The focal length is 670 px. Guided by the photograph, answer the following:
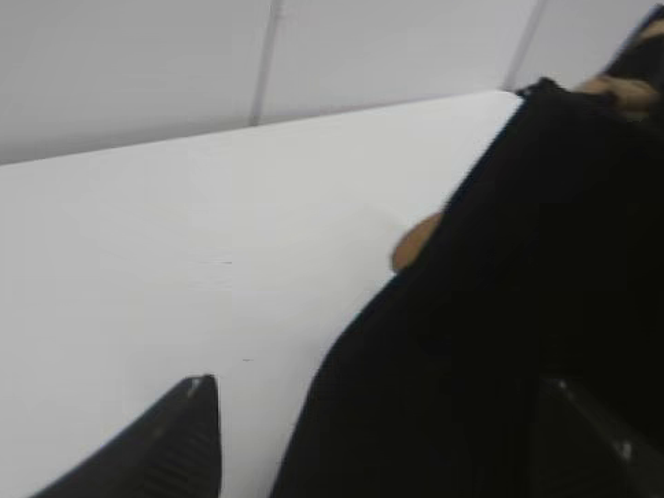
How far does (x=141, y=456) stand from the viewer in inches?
3.53

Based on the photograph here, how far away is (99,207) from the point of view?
41.1 centimetres

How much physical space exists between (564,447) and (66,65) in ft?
1.338

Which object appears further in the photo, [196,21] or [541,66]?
[541,66]

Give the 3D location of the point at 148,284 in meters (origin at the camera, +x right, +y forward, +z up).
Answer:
(-0.095, 0.357, -0.019)

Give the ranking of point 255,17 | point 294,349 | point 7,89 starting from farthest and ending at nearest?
point 255,17 → point 7,89 → point 294,349

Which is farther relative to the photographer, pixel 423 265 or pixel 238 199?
pixel 238 199

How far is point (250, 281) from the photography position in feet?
1.234

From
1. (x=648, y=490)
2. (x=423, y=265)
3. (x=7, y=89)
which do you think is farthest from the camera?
(x=7, y=89)

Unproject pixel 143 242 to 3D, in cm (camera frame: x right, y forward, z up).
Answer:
(-10.7, 38.9, 0.4)

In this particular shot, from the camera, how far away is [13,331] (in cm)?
31.1

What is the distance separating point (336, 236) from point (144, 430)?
343 millimetres

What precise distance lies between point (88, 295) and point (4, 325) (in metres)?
0.040

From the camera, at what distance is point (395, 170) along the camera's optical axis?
54.1cm

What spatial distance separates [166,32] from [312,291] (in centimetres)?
21.3

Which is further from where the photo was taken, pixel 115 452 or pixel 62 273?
pixel 62 273

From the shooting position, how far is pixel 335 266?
0.406m

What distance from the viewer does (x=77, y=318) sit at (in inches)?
12.80

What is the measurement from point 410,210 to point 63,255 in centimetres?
23.6

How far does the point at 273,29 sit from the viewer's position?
52.6 cm

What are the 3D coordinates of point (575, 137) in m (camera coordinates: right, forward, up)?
(0.066, 0.181, 0.030)

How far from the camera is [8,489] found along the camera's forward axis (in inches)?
9.63

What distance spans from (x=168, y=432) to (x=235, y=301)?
26.4cm
